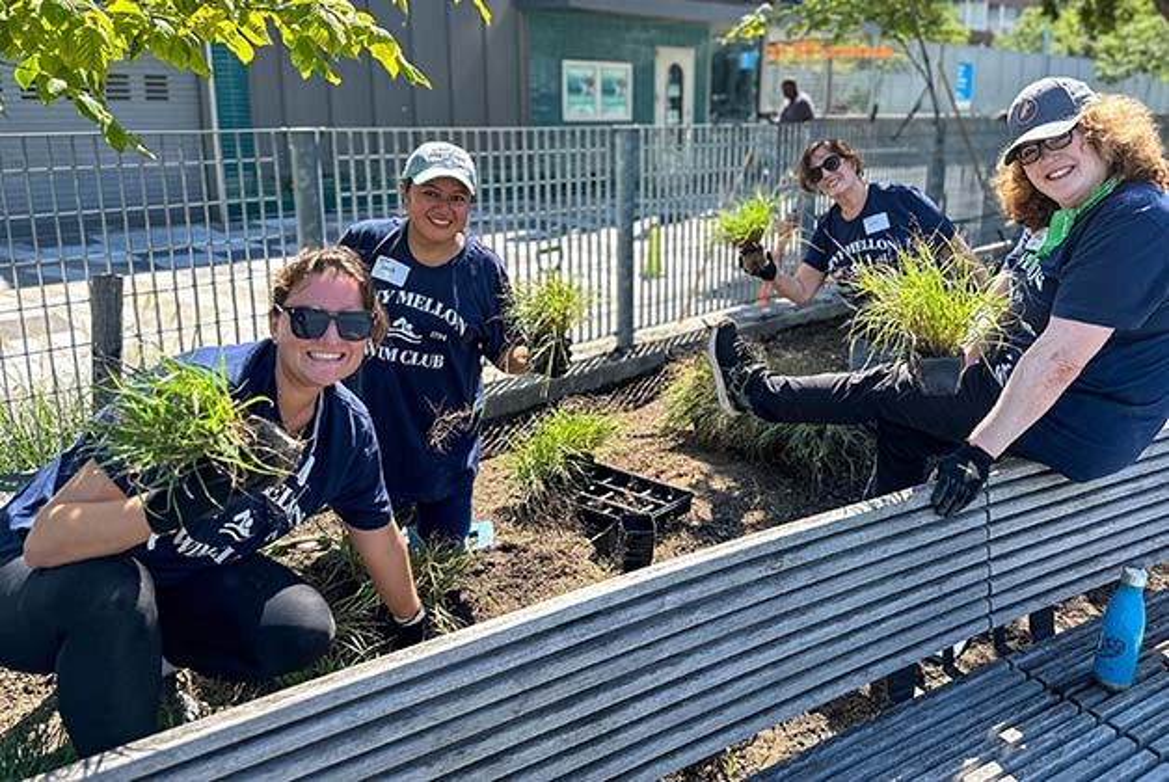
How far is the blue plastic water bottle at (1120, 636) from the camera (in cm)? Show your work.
Endpoints: (1138, 567), (1109, 690)
Physical size ~ 32.4 cm
Size in the image = sqrt((1138 - 1109)**2 + (690 - 567)**2) = 126 px
Focal length ~ 970 px
Distance from the camera = focal length * physical size / size in the image = 970 * 32.4 / 126 = 249.4 cm
